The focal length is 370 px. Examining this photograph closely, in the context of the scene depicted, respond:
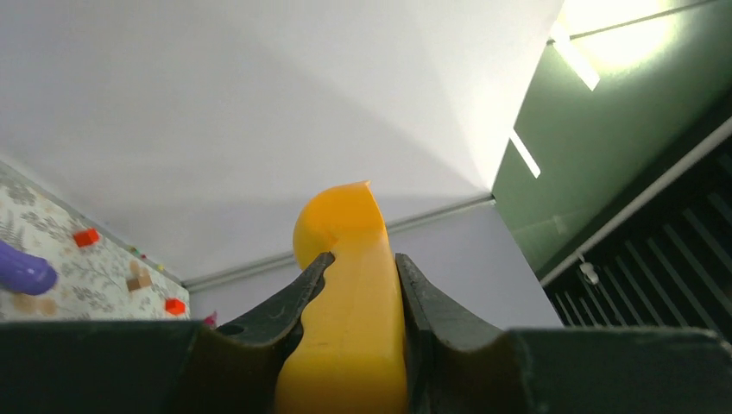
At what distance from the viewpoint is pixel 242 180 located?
2.493 feet

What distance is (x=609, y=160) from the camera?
1.83 meters

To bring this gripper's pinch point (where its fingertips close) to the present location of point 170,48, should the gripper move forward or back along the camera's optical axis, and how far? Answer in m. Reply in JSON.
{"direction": "forward", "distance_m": 0.339}

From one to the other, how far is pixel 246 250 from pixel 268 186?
0.28 meters

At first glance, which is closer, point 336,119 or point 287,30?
point 287,30

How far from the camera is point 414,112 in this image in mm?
742

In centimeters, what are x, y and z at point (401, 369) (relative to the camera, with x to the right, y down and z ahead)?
(0.6, 2.9, 6.8)

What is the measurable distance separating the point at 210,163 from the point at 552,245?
2.55 meters

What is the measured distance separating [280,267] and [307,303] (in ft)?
3.41

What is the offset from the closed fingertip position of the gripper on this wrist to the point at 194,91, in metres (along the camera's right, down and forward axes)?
(-0.258, -0.198, 0.404)

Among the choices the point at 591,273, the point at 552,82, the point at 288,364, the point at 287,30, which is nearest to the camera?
the point at 288,364

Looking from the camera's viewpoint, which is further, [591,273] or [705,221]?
[591,273]

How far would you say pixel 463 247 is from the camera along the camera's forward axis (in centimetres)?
108.7

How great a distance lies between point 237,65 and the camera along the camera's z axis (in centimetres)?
53.9

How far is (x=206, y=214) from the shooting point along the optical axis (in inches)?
32.20

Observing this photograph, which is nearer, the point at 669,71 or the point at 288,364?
the point at 288,364

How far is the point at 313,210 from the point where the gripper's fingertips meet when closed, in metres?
0.04

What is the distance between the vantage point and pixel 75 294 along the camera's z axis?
23.94 inches

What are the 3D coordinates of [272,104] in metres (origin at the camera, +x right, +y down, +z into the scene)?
(-0.159, -0.178, 0.619)

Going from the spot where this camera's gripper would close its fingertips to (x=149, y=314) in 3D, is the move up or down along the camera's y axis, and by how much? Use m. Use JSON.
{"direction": "down", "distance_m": 0.209}

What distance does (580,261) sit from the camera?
2.66 m

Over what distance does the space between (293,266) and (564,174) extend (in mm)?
1467

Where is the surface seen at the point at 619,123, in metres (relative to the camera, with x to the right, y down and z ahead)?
(1.083, -0.376, 1.582)

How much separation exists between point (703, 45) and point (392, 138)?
1.31m

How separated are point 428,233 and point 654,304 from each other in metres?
1.79

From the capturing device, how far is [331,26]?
532 mm

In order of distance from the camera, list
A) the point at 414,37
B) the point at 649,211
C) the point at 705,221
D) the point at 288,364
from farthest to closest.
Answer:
the point at 649,211
the point at 705,221
the point at 414,37
the point at 288,364
